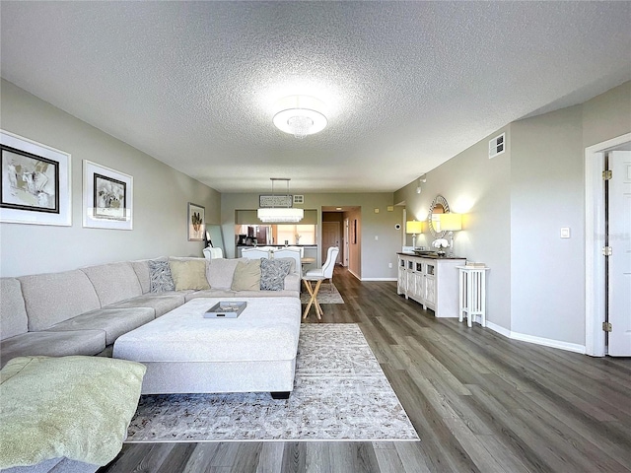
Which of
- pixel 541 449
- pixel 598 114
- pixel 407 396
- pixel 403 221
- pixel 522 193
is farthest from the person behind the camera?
pixel 403 221

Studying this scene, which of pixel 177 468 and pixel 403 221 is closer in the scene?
pixel 177 468

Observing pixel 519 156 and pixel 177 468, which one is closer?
pixel 177 468

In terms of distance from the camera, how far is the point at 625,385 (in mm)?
2279

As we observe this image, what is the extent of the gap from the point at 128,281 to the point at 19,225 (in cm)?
114

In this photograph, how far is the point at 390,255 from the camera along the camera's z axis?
839 centimetres

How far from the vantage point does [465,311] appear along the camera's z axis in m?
3.98

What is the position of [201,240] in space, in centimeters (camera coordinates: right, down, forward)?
(-259, 10, 677)

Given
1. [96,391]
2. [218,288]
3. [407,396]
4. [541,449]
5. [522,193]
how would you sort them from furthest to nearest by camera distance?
[218,288] > [522,193] > [407,396] > [541,449] > [96,391]

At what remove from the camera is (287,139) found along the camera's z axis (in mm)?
3859

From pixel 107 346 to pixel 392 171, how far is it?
16.6 ft

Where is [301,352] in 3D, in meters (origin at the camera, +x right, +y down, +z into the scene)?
(-0.14, 1.15, 2.96)

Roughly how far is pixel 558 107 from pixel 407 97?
171 cm

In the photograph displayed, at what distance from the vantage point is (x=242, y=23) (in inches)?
69.1

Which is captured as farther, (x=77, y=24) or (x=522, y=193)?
(x=522, y=193)

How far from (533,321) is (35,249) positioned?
4.99 meters

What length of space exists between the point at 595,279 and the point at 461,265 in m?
1.48

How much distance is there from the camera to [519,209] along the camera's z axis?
10.9 feet

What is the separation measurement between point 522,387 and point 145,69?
12.2ft

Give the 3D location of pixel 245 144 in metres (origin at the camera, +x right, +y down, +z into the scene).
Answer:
(-0.96, -1.25, 4.05)

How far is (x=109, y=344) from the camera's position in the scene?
2.29 m

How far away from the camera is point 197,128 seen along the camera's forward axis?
3.46 metres

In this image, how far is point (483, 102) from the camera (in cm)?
281
